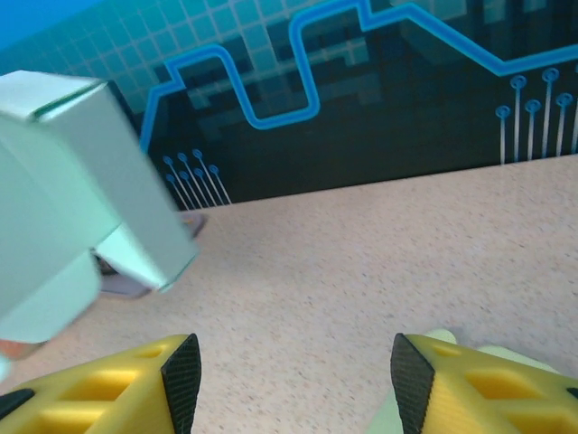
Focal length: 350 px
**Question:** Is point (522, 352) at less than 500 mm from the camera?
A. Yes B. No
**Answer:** A

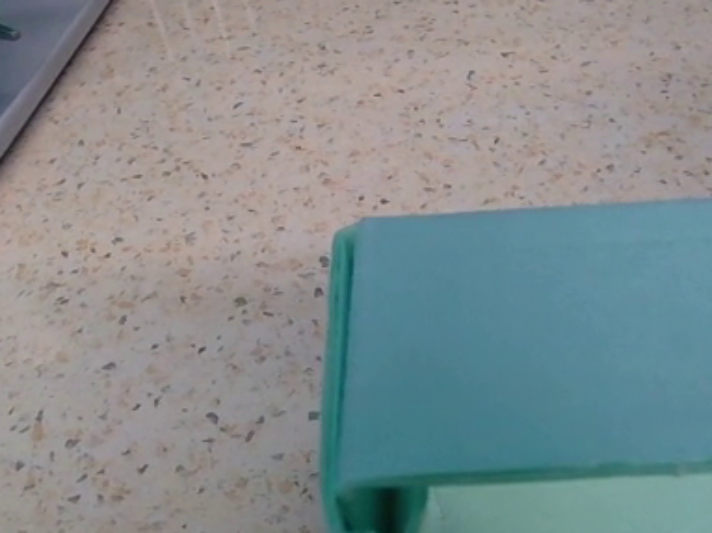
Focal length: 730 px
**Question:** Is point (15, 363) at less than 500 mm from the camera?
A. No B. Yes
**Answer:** B

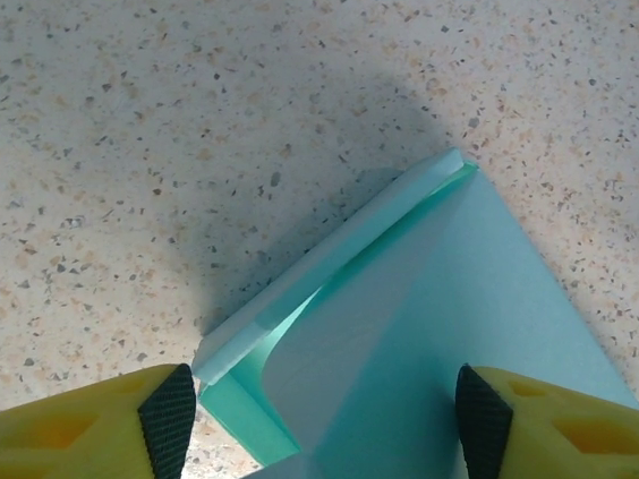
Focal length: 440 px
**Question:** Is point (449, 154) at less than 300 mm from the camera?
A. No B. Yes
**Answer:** B

